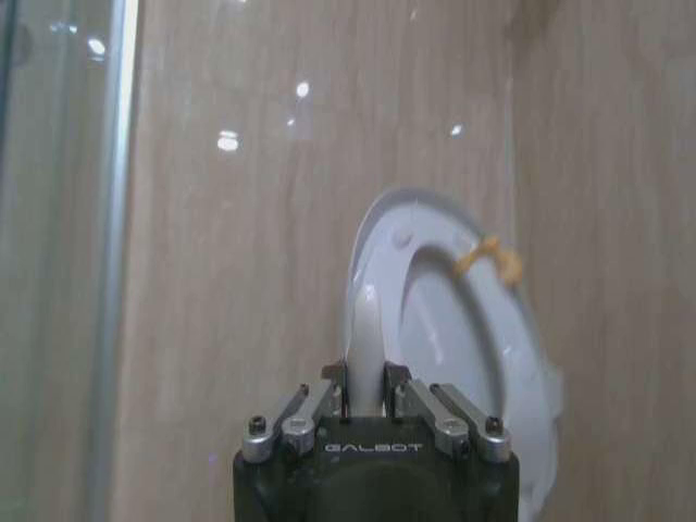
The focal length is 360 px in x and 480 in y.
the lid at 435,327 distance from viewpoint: 0.677 metres
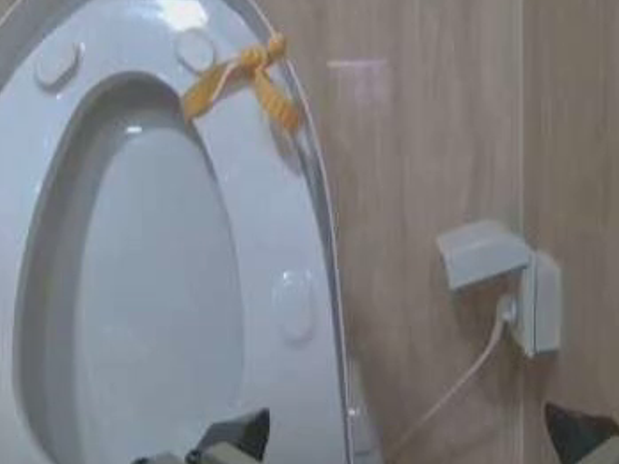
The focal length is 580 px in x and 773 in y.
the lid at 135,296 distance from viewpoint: 0.593 metres
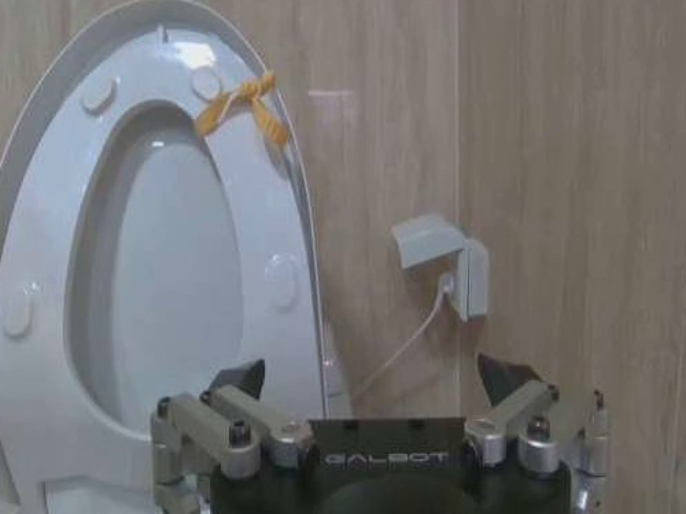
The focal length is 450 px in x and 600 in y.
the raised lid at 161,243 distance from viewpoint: 0.574 metres
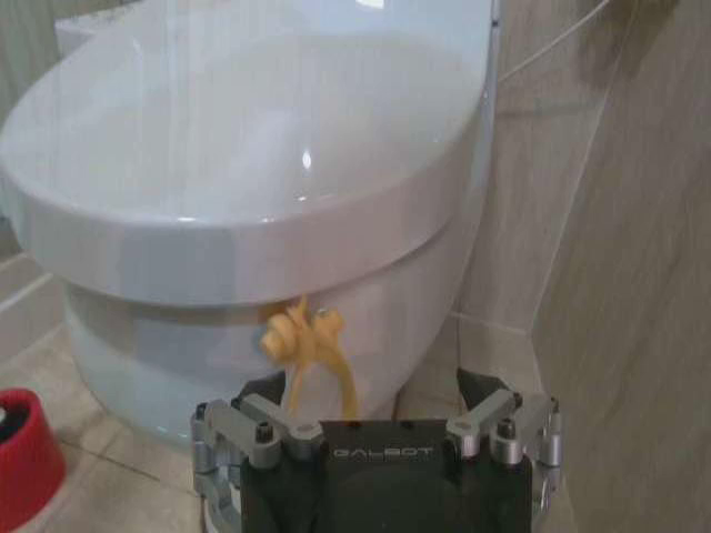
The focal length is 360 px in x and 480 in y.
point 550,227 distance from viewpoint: 0.771 metres
